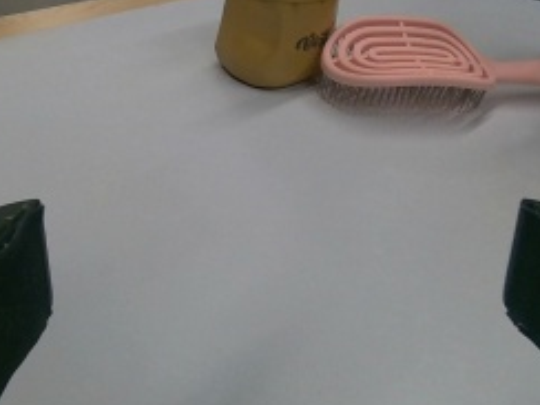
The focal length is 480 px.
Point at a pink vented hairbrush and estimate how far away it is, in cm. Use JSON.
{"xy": [401, 65], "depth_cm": 30.8}
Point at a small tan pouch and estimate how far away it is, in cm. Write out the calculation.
Pixel: (279, 9)
Edge pixels: (223, 4), (332, 25)
Size in the image = √((332 - 223)² + (25 - 4)²) = 111 px
Real size ≈ 7.4 cm
Depth = focal length × real size / size in the image = 480 × 7.4 / 111 = 32.0 cm
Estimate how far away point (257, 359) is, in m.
0.173
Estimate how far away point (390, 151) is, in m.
0.285
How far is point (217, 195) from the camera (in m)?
0.242
